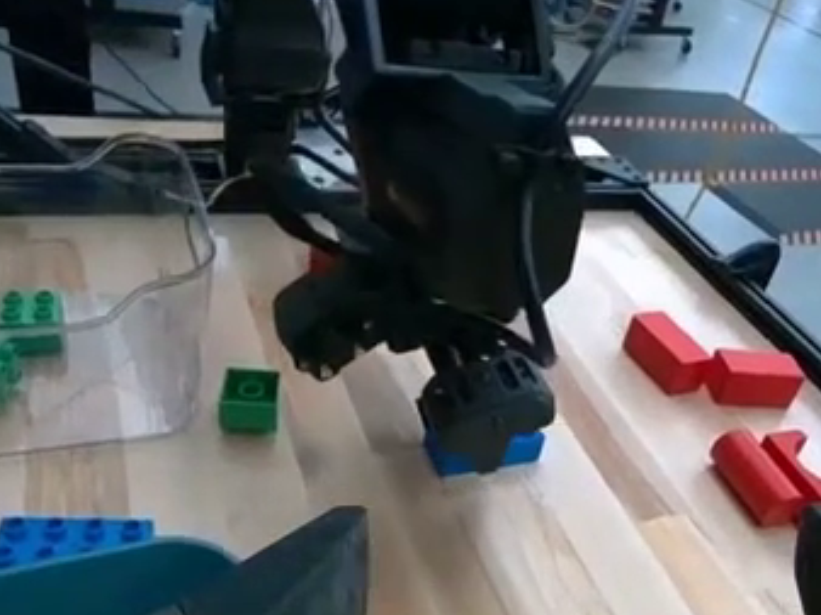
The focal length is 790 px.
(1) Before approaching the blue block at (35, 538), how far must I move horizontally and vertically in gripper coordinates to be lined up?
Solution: left: 0.221 m and down: 0.121 m
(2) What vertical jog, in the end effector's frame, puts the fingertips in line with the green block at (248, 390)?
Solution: down: 0.095 m
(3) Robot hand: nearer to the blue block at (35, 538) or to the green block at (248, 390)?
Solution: blue block
